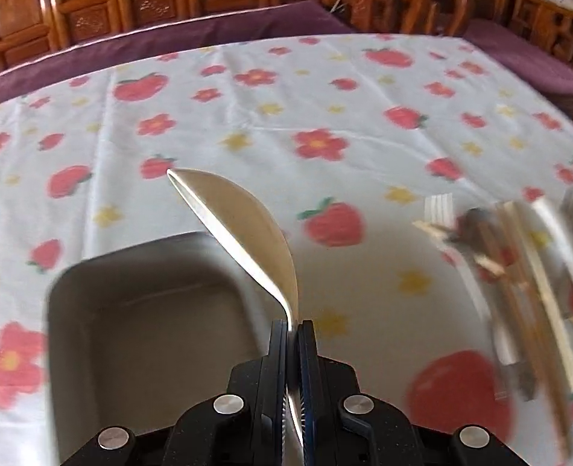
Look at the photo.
Input: The cream spoon located at <245, 226> is it farther from camera than point <376, 300>? Reply YES or NO.
Output: NO
Input: I need the actual distance from the metal rectangular tray located at <149, 300> to the cream spoon located at <245, 226>, not the on-screen one. Tell me briefly.
Output: Approximately 14 cm.
Input: What is the distance between the camera and point <515, 328>? Tell me briefly.
Output: About 23 cm from the camera.
Input: closest to cam between the metal rectangular tray located at <149, 300> and point <108, 412>? Tell me briefly.
Output: Point <108, 412> is nearer the lens.
Input: What's the distance between point <515, 328> and point <376, 300>? Tell me briefly.
Output: The distance is about 11 cm.
